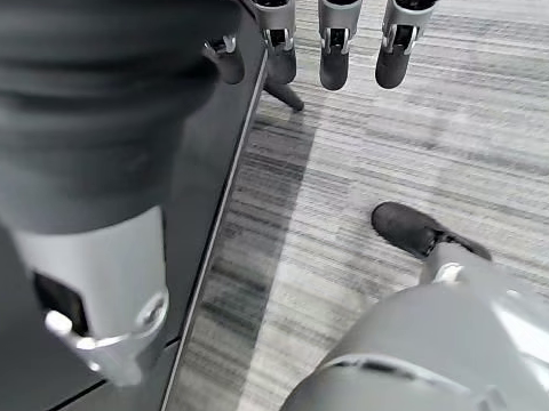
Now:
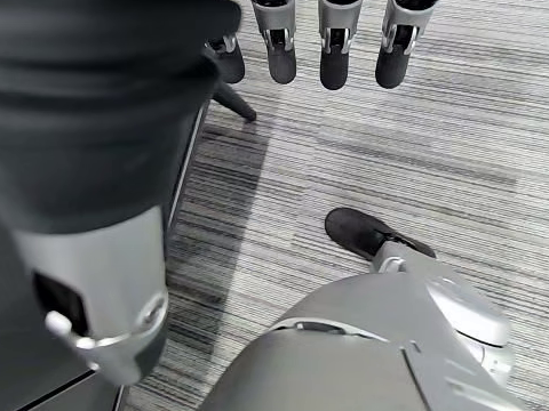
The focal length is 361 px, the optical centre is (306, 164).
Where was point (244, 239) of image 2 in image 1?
[289, 229]
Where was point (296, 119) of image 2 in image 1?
[345, 109]
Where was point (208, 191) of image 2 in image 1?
[256, 180]
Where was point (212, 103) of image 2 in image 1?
[262, 93]
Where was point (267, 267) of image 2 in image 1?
[311, 259]
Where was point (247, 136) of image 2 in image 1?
[294, 126]
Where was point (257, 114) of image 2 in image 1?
[305, 104]
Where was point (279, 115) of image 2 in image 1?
[327, 105]
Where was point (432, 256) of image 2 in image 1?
[489, 258]
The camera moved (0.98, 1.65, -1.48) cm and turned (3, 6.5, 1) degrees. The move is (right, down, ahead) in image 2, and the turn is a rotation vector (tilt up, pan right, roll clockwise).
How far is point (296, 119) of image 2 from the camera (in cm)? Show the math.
Match in image 1: (345, 109)
Lens distortion: small
Corrected for the turn = (345, 109) rotated by (-3, -6.5, -1) degrees = (303, 128)
Disparity in y = 128 - 119 = 9 px, too small to triangulate
Depth: about 62.6 cm
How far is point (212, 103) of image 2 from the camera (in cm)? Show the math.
Match in image 1: (262, 93)
Lens distortion: small
Corrected for the turn = (262, 93) rotated by (-3, -6.5, -1) degrees = (219, 112)
Disparity in y = 112 - 103 = 9 px, too small to triangulate
Depth: about 66.4 cm
